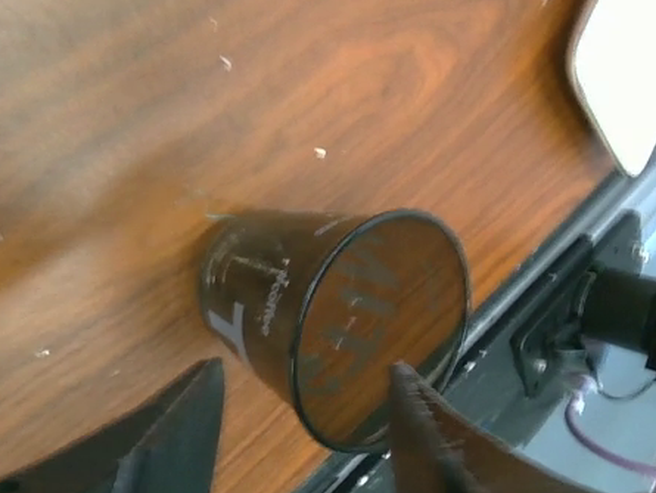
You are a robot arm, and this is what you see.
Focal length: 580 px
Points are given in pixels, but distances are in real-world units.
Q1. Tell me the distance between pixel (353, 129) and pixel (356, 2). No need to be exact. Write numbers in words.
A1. Sixty millimetres.

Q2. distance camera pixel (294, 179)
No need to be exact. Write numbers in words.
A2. Two hundred seventy-seven millimetres.

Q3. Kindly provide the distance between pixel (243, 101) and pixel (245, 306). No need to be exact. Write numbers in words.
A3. Ninety-six millimetres.

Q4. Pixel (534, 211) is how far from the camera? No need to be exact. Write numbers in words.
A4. Four hundred twenty-four millimetres.

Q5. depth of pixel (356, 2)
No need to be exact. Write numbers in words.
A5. Two hundred eighty-one millimetres.

